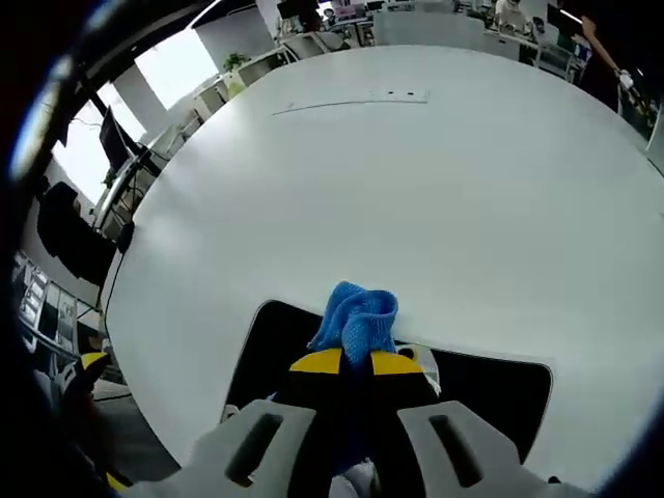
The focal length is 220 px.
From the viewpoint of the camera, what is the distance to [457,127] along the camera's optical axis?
217mm

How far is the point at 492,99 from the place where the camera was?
0.24m

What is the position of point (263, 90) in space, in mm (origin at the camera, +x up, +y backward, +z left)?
(535, -542, 265)

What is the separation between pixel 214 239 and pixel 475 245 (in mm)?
270

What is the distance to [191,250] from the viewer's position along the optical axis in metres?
0.23

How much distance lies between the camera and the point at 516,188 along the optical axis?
156 mm

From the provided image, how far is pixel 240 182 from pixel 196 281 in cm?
14.8

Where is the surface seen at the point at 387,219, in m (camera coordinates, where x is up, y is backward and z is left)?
(0.027, -0.177, -0.037)

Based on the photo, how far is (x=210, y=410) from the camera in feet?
0.44

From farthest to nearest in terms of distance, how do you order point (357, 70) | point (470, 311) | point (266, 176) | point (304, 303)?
1. point (357, 70)
2. point (266, 176)
3. point (304, 303)
4. point (470, 311)

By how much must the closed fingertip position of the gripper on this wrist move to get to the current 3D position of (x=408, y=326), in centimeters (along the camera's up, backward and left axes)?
(0.7, -0.5, -3.2)

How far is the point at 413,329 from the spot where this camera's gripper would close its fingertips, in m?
0.04

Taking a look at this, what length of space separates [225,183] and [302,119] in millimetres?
164

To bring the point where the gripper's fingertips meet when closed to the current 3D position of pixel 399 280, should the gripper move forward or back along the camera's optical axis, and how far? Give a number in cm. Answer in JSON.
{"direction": "forward", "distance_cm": 2.3}

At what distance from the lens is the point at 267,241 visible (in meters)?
0.20

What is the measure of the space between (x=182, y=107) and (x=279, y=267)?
4.85 metres

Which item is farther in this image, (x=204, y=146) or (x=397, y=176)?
(x=204, y=146)

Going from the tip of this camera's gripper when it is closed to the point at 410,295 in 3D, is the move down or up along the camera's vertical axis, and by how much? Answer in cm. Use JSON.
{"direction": "up", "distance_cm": 2.6}

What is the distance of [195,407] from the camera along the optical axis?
0.447 feet

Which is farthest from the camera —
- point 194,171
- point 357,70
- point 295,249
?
point 357,70

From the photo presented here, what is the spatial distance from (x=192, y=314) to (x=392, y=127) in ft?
1.07

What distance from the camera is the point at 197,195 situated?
29.9 cm

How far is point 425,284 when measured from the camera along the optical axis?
0.471ft

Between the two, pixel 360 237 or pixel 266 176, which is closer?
pixel 360 237

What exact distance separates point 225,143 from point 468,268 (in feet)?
1.57

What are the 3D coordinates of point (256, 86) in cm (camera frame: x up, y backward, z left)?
(66.0, -63.4, 34.3)

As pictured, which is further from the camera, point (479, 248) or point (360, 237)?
point (360, 237)
